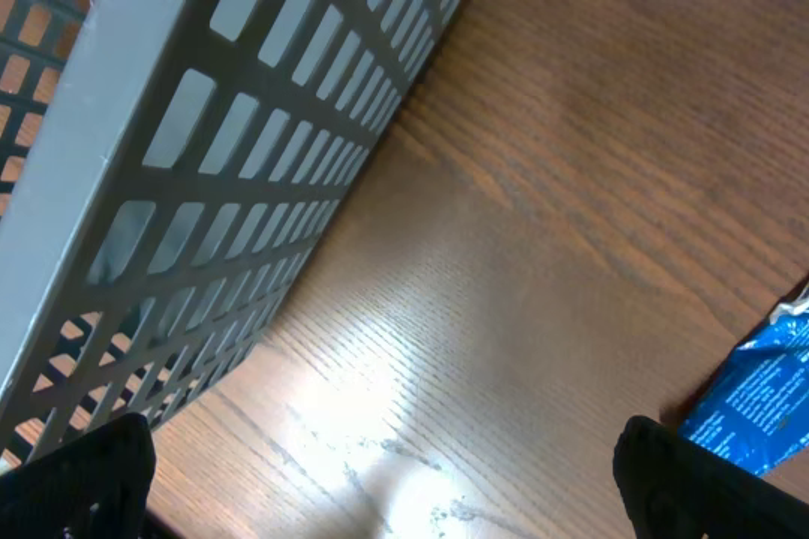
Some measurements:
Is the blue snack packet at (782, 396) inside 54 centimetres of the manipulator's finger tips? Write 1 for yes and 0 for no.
1
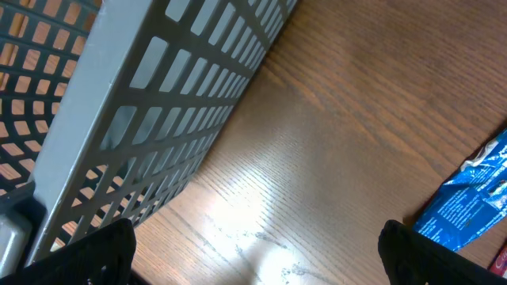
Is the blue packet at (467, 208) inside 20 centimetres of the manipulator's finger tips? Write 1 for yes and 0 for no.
0
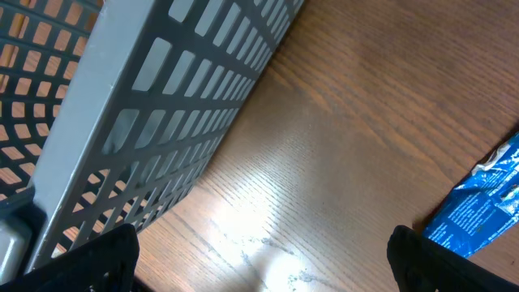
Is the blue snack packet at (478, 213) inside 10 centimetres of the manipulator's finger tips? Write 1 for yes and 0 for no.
0
